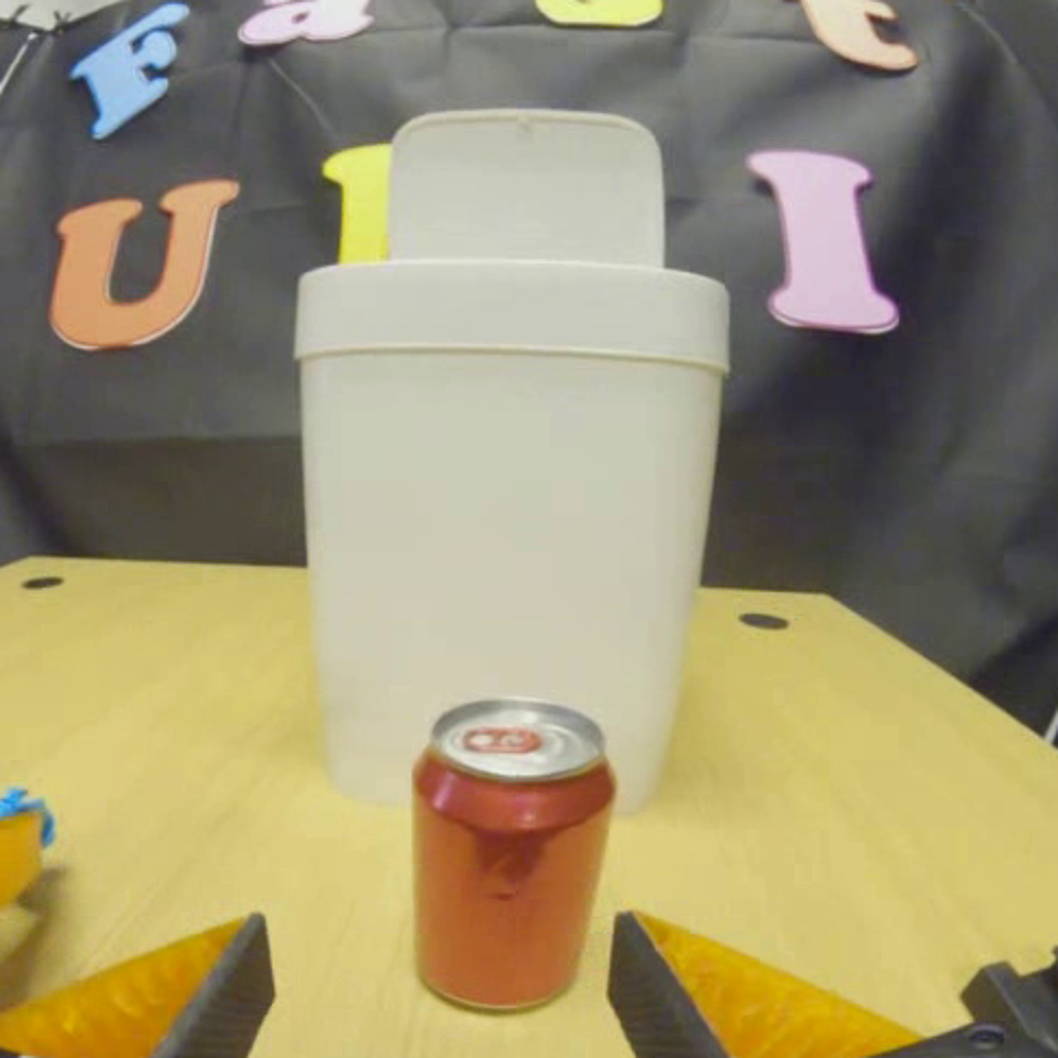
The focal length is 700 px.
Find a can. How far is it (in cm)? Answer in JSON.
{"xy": [508, 852], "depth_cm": 19.4}
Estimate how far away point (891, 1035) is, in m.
0.08
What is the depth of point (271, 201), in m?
0.77
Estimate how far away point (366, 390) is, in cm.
28.9
